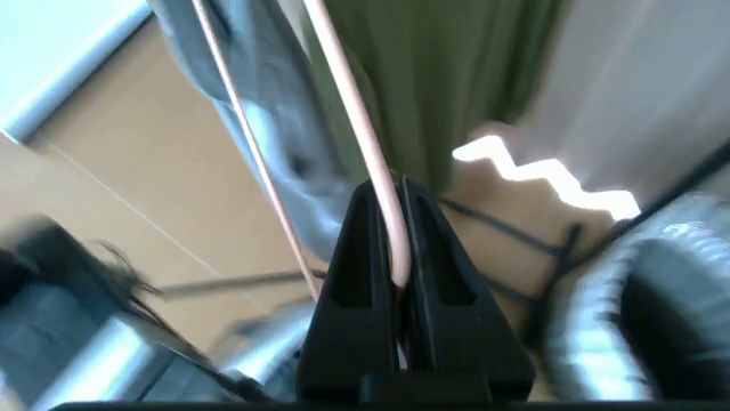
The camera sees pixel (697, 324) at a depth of 0.741 m.
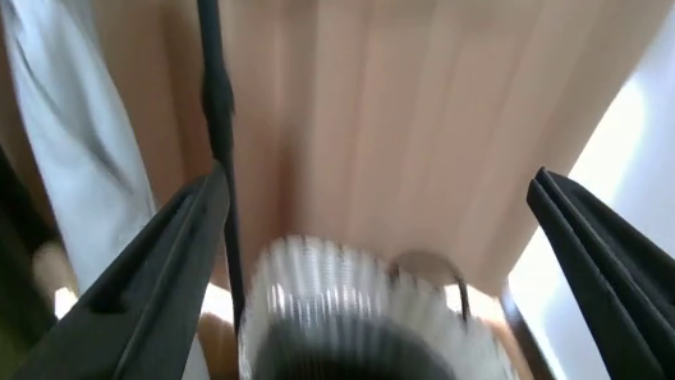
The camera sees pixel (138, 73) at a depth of 0.656 m.
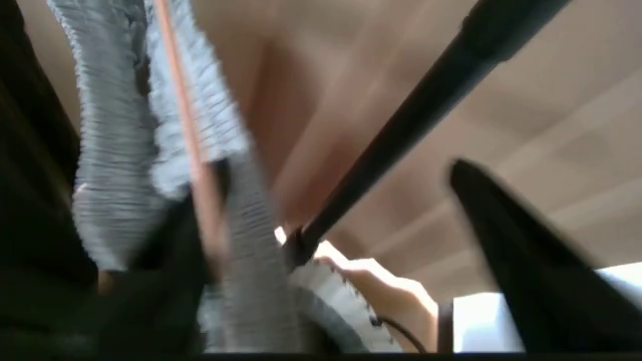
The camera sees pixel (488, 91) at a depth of 0.443 m.
